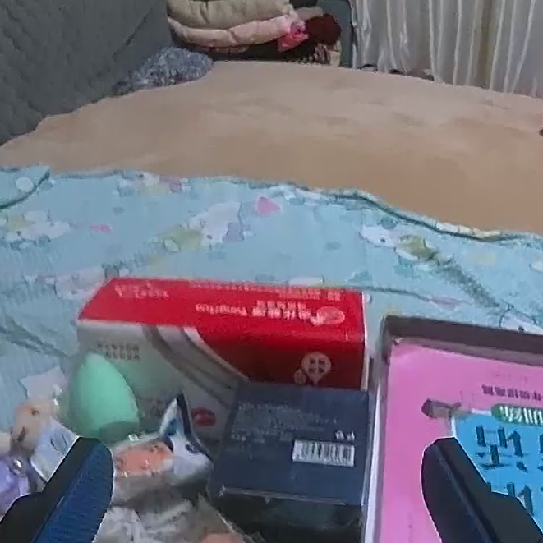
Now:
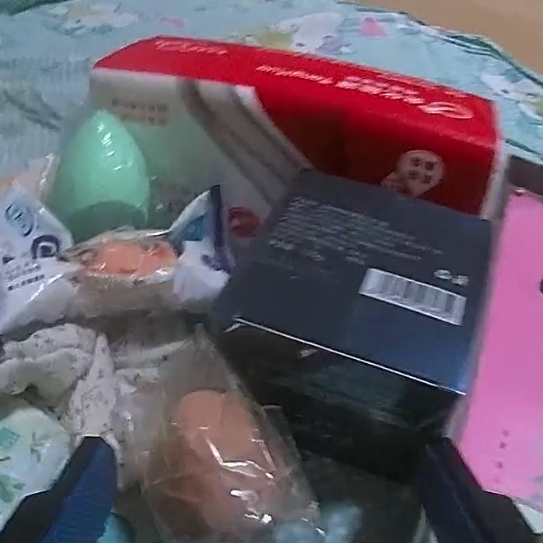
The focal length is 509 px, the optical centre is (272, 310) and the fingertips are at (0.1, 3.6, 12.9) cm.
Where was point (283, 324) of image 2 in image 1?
[250, 485]
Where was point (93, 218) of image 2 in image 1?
[105, 434]
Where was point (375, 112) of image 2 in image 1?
[280, 332]
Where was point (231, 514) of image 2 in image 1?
out of view
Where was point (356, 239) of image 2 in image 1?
[283, 425]
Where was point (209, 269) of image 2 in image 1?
[192, 454]
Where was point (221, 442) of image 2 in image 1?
out of view
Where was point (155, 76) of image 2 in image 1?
[126, 325]
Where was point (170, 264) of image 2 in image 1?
[168, 457]
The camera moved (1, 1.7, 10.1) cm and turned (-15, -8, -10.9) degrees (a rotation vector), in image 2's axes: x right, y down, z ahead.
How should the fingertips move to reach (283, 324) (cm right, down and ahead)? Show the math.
In image 1: (250, 485)
Lens distortion: too large to triangulate
Depth ≈ 13.8 cm
Right of the camera = (x − centre x) × depth ÷ focal length = (283 − 272) × 13.8 ÷ 509 = 0.3 cm
Down from the camera = (y − centre y) × depth ÷ focal length = (324 − 310) × 13.8 ÷ 509 = 0.4 cm
Offset = (right, down, depth) − fingertips = (0.3, 0.4, 13.8) − (0.1, 3.6, 12.9) = (0.2, -3.2, 0.9) cm
Between the fingers? no
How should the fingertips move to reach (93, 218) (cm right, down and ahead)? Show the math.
In image 1: (105, 434)
Lens distortion: large, but it has little effect on this depth
Corrected for the turn = (105, 434) rotated by (15, 8, 10.9) degrees = (177, 272)
Parallax in x = 177 − 93 = 84 px
Pixels from centre = 177 − 272 = -95 px
Depth = (focal length × move right − pixels from centre × move ahead) ÷ parallax = (509 × 1 − (-95) × 10.1) ÷ 84 = (509 − (-959.5)) ÷ 84 = 1468.5 ÷ 84 = 17.5 cm
Right of the camera ≈ -6.5 cm
Down from the camera ≈ -3.3 cm
Offset = (right, down, depth) − fingertips = (-6.5, -3.3, 17.5) − (0.1, 3.6, 12.9) = (-6.6, -6.9, 4.6) cm
Between the fingers? no
